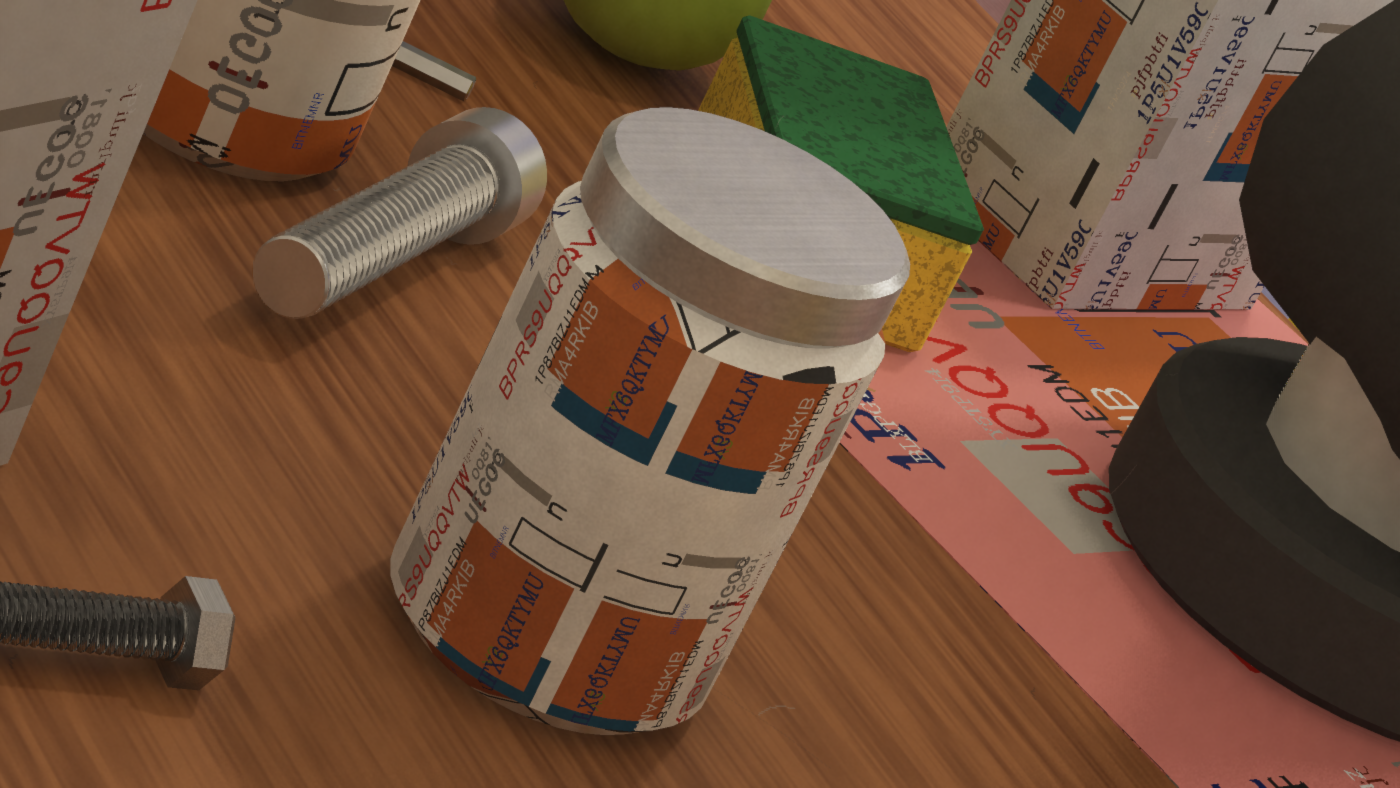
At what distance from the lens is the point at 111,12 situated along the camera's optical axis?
0.747m

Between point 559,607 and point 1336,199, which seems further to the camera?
point 1336,199

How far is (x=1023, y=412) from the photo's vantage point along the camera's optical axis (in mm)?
1043

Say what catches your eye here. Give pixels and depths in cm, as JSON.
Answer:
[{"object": "jar", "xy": [648, 422], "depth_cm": 78.1}]

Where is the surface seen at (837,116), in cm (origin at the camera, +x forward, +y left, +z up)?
(104.9, -3.6, 7.2)

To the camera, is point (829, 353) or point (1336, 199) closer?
point (829, 353)

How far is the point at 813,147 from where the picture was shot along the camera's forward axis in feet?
3.361

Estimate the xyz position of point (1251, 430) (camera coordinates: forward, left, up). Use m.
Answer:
(1.003, -0.137, -0.009)

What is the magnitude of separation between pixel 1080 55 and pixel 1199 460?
0.527ft

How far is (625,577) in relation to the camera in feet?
2.612

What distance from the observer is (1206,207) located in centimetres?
112.1

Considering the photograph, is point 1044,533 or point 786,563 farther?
point 1044,533

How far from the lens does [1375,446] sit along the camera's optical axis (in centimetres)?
97.5

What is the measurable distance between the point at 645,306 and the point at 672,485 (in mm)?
37

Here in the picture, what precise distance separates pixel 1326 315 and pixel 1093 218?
4.94 inches

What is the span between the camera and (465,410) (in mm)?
815

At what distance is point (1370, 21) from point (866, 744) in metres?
0.249

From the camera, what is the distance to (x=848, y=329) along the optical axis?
2.569 feet
